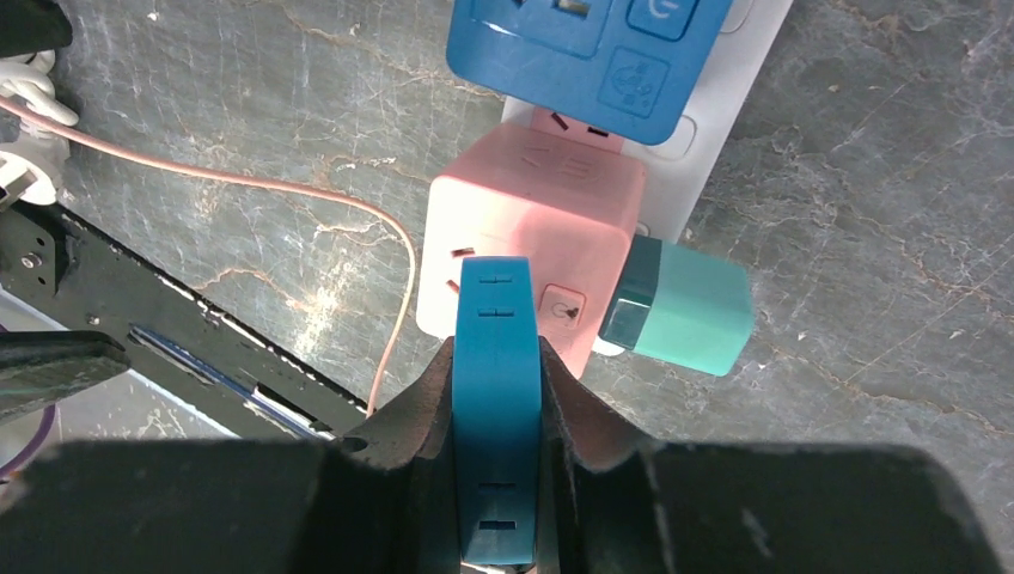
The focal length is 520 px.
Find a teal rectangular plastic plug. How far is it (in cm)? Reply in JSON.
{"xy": [680, 305], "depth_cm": 16.1}
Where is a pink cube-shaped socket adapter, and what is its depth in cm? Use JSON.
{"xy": [537, 194], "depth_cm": 14.6}
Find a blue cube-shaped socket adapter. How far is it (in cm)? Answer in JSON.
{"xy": [597, 59], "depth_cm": 11.7}
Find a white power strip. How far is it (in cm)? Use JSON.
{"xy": [677, 160], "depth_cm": 18.2}
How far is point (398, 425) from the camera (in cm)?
8.4
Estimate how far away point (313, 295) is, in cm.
31.1
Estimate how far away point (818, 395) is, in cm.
25.1
